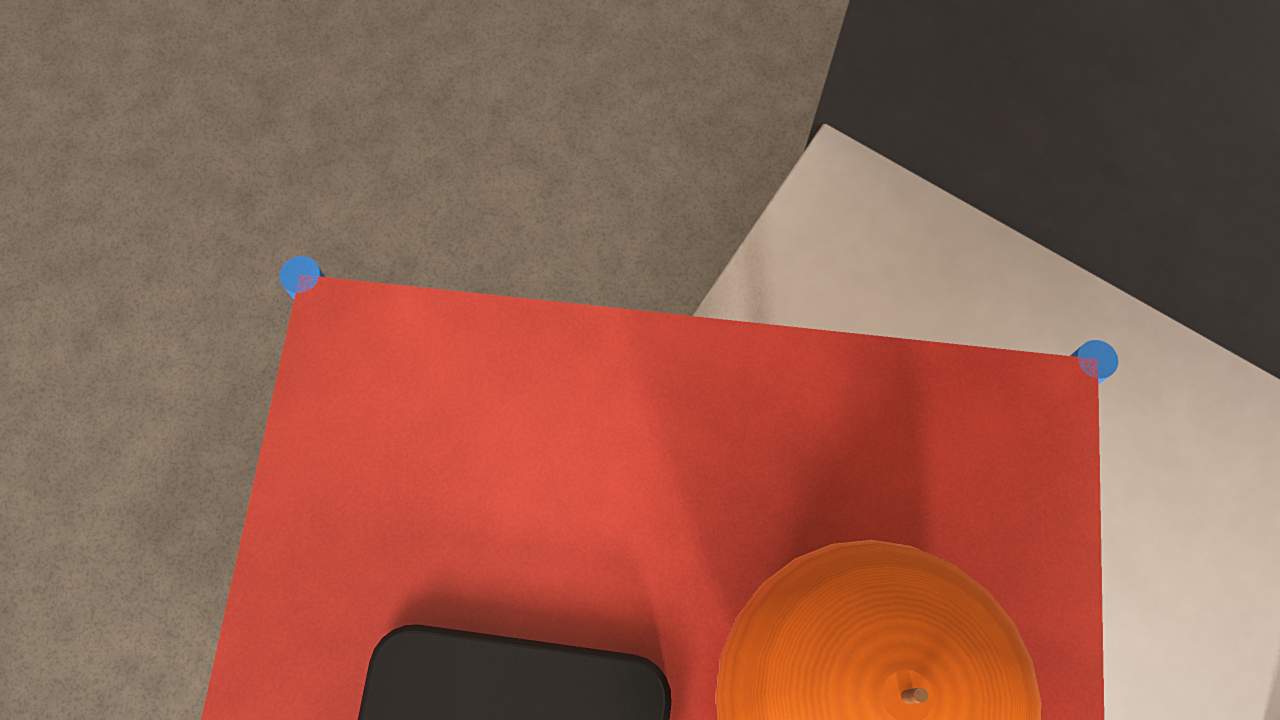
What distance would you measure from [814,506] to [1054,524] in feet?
0.194

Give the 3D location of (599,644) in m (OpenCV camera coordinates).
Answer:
(-0.010, 0.068, 0.267)

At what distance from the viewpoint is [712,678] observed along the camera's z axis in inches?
10.42

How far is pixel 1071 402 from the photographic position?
0.286 metres

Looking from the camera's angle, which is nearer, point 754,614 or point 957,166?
point 754,614

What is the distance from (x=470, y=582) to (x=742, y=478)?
71 millimetres

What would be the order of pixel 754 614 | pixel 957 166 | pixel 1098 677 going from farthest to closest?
1. pixel 957 166
2. pixel 1098 677
3. pixel 754 614

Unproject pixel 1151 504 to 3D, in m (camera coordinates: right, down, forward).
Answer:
(0.422, 0.119, 0.924)

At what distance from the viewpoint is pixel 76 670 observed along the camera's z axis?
5.821 feet

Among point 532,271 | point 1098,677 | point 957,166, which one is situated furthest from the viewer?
point 532,271

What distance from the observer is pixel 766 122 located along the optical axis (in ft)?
6.852

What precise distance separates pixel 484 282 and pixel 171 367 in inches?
21.86

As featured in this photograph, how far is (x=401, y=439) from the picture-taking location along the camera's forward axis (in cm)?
28.2

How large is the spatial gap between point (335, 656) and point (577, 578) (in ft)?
0.196

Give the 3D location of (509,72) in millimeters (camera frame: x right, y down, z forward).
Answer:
(-246, -543, 2118)

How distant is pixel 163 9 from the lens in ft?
7.072

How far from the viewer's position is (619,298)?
1.977 meters

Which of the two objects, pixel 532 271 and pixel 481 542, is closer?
pixel 481 542

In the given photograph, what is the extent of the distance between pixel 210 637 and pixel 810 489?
1729 millimetres

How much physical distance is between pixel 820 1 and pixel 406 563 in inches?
81.88

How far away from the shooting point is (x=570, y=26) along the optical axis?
2150 mm

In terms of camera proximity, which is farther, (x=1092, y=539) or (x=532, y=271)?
(x=532, y=271)

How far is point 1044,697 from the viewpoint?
264 millimetres
